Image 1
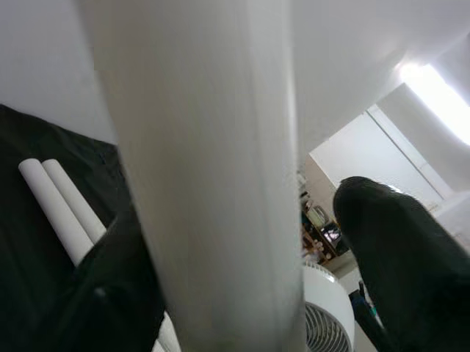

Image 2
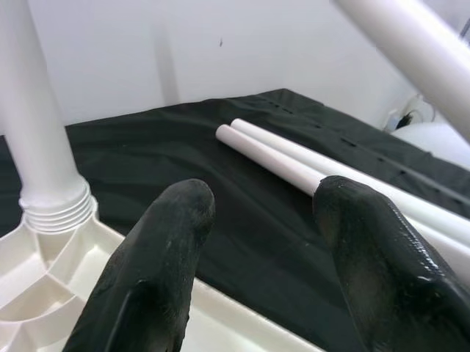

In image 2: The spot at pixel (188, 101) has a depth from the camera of 53.3 cm.
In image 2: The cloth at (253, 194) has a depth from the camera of 36.8 cm.
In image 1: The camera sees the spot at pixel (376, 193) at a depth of 7.8 cm.
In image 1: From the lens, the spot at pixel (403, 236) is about 6.7 cm away.
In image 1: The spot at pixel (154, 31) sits 5.6 cm from the camera.
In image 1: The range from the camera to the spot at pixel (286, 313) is 6.7 cm.
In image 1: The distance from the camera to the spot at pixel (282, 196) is 6.5 cm.
